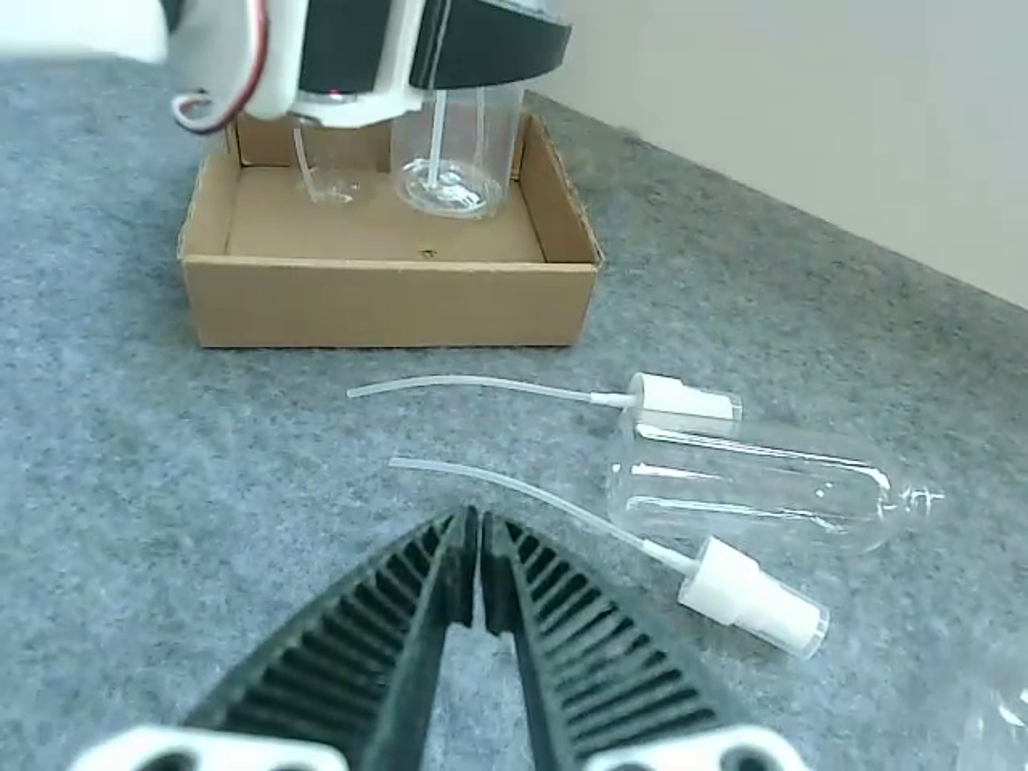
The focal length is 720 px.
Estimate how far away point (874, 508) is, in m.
0.271
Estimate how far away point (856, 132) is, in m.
0.403
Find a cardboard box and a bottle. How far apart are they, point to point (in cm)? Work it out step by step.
Cardboard box: at (286, 272), depth ≈ 25.4 cm
Bottle: at (755, 485), depth ≈ 27.0 cm
Gap across the image ≈ 18.6 cm
Depth gap = 27.0 - 25.4 = 1.6 cm
Total distance = sqrt(gap across the image^2 + depth gap^2) = sqrt(18.6^2 + 1.6^2) = 18.7 cm
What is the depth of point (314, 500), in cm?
23.5
